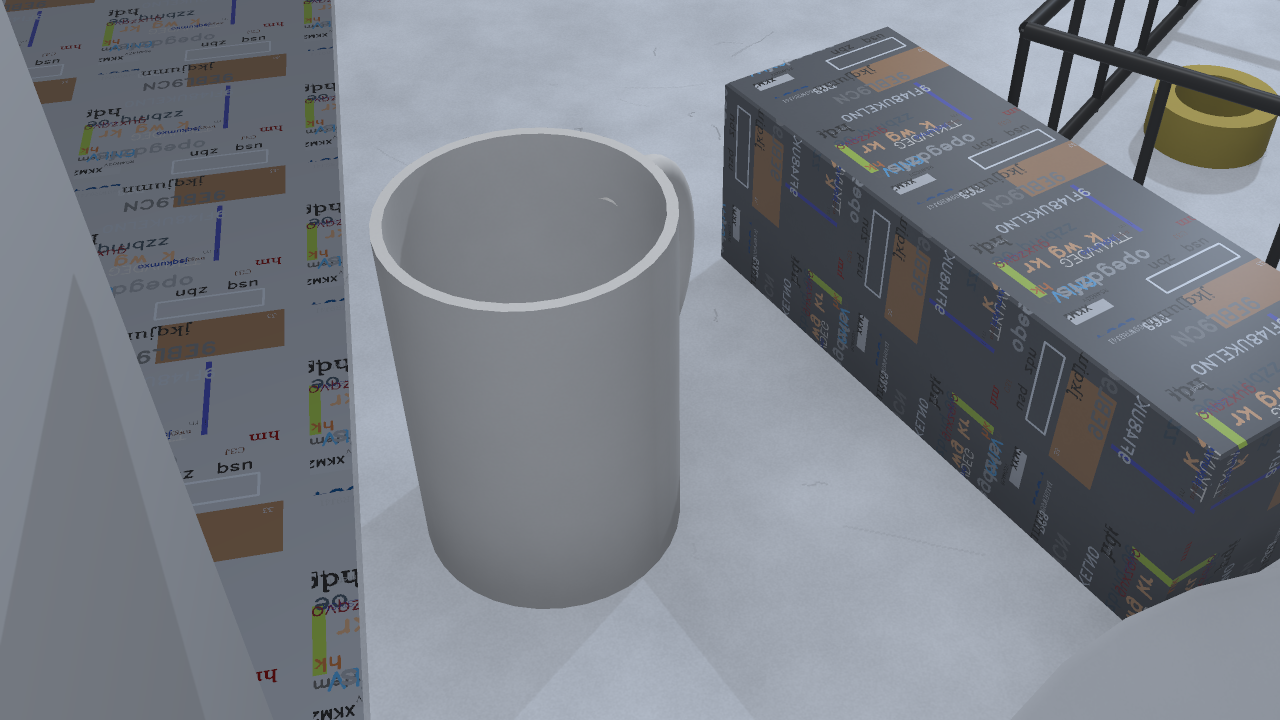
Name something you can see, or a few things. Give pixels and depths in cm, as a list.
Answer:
- box (1018, 311): 35.3 cm

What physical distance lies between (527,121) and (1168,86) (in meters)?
0.257

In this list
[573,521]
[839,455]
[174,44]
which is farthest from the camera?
[174,44]

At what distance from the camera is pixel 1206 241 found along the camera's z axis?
37.0cm

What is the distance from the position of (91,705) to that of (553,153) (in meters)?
0.416

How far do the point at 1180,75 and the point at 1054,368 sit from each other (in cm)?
13.1

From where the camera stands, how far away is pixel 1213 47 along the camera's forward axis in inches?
23.38

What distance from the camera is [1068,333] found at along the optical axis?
1.126 feet

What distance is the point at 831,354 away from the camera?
0.446m

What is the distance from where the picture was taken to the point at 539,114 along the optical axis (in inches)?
22.24

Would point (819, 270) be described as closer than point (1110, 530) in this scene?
No

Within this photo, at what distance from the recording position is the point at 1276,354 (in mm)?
336

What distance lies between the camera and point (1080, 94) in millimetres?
567

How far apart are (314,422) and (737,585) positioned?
118.2 cm

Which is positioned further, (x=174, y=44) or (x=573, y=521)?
(x=174, y=44)

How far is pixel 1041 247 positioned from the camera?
37.0 cm

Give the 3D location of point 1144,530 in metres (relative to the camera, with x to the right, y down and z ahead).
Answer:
(0.131, 0.044, 0.343)

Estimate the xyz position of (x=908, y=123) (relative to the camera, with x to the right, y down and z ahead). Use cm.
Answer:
(8.5, -7.5, 41.8)
